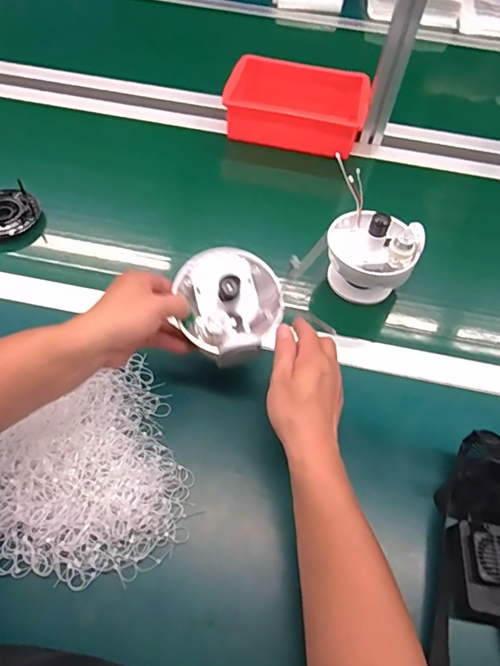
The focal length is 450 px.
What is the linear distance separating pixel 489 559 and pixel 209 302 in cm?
36.0

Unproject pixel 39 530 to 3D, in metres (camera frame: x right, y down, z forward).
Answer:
(-0.199, 0.187, 0.427)

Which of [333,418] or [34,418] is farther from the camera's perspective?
[34,418]

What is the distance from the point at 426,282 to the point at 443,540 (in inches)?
18.82

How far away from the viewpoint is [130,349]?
433 millimetres

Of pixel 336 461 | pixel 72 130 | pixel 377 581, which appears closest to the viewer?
pixel 377 581

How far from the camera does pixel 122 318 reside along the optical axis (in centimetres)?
41.3

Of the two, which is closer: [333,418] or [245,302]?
[333,418]

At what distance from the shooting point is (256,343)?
45.6 cm

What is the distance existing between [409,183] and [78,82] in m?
0.691

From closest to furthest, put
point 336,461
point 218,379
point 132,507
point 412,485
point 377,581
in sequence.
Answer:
1. point 377,581
2. point 336,461
3. point 132,507
4. point 412,485
5. point 218,379

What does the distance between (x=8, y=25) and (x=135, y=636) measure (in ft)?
5.151

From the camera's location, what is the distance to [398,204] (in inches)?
33.27

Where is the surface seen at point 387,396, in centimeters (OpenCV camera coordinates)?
(16.8, 7.7, 55.4)

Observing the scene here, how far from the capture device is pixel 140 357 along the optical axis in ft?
1.798

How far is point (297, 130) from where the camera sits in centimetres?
76.9

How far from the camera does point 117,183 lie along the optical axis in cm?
96.3

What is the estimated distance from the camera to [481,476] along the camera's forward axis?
1.492 feet

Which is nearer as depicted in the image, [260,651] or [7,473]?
[260,651]

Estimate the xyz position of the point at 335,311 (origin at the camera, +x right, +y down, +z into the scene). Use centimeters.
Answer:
(12.9, -3.2, 67.6)

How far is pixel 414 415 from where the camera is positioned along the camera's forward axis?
1.767 feet

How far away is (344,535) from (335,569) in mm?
25

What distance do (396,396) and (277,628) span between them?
28.7 cm
